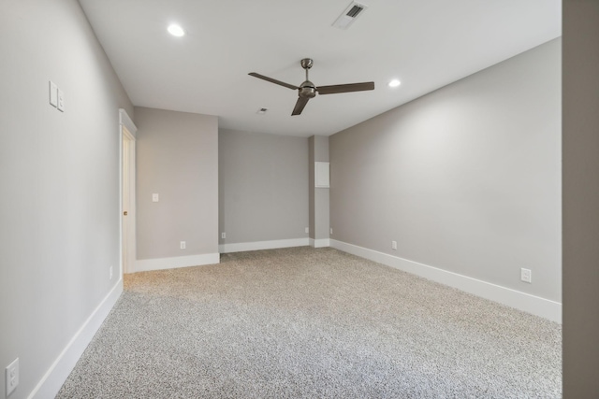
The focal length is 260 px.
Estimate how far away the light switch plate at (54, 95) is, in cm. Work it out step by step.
Edges: (53, 82), (53, 106)
Real size ≈ 13.9 cm
Size in the image = 106 − 82 = 24 px
Depth = focal length × real size ÷ size in the image = 260 × 13.9 ÷ 24 = 150.6 cm
